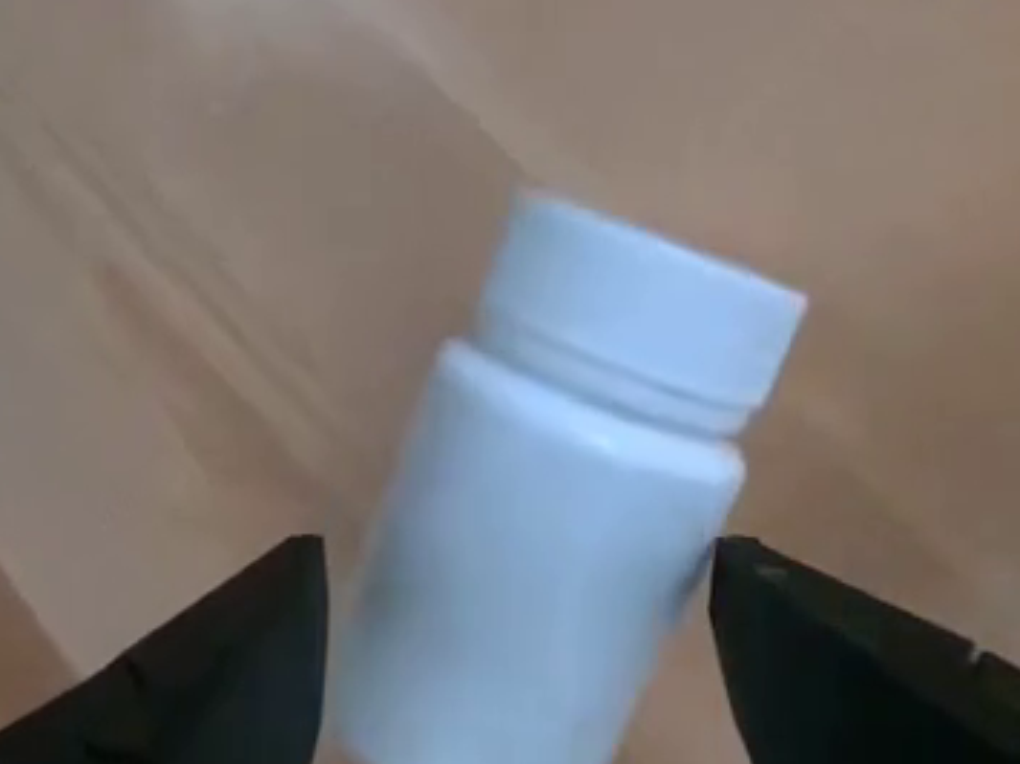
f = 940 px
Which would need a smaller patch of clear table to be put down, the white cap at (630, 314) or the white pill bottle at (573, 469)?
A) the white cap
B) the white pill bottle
A) the white cap
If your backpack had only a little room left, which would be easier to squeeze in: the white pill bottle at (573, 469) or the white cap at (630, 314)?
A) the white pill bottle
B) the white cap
B) the white cap
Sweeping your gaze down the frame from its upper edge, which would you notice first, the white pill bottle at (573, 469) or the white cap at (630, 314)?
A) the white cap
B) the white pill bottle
A) the white cap
